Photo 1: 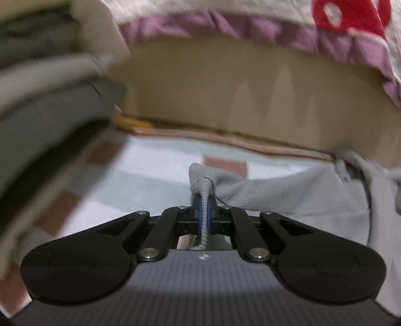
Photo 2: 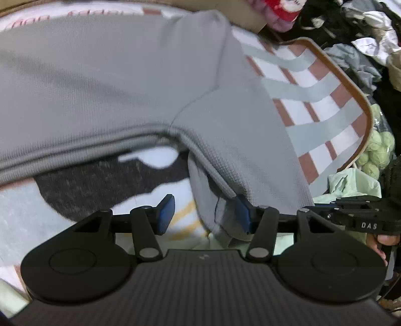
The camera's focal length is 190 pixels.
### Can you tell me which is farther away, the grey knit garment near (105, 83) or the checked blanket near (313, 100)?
the checked blanket

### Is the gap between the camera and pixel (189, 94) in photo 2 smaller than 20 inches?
yes

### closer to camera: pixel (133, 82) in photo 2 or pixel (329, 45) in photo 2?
pixel (133, 82) in photo 2

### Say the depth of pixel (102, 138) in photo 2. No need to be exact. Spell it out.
six inches

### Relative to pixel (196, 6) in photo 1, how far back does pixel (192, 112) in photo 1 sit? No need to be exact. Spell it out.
five inches

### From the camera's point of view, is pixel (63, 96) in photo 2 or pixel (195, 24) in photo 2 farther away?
pixel (195, 24) in photo 2

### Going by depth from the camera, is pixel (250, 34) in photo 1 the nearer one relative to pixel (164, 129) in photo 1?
yes

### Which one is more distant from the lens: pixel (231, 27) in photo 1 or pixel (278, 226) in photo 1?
pixel (231, 27) in photo 1

